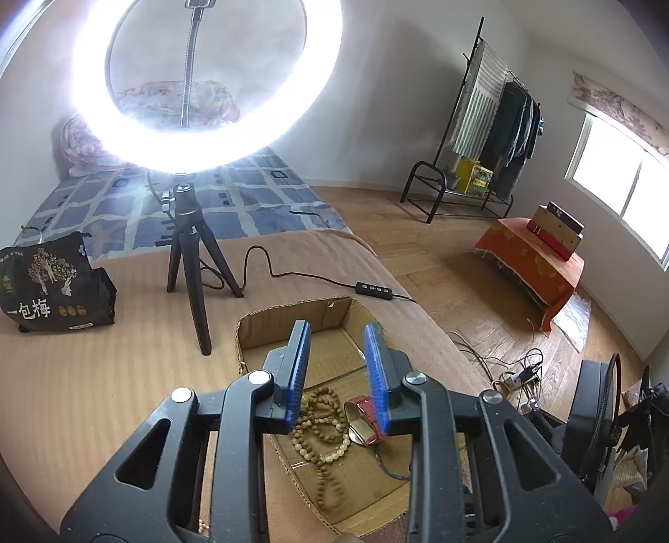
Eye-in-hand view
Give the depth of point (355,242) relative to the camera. 599 millimetres from the camera.
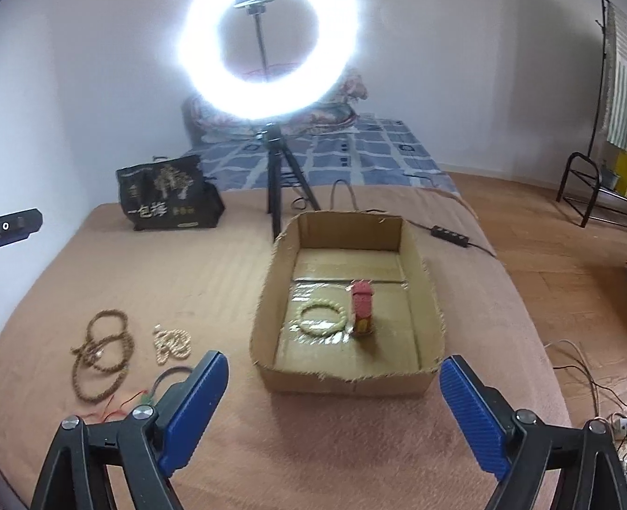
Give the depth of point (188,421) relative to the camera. 71 millimetres from the camera.
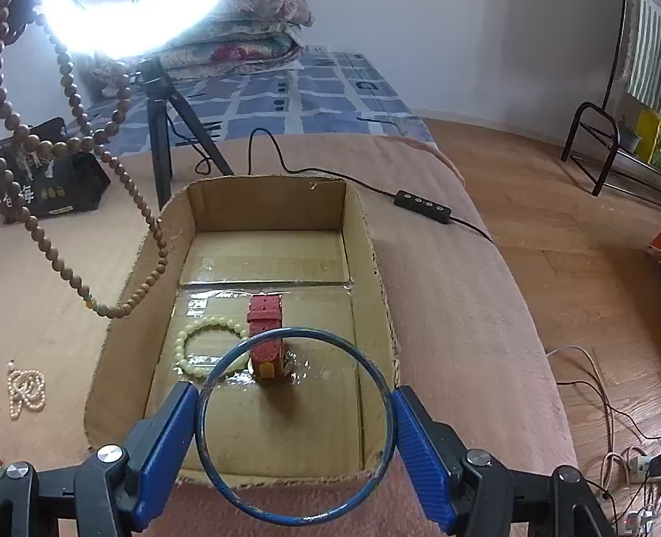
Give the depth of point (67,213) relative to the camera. 385 millimetres from the camera.
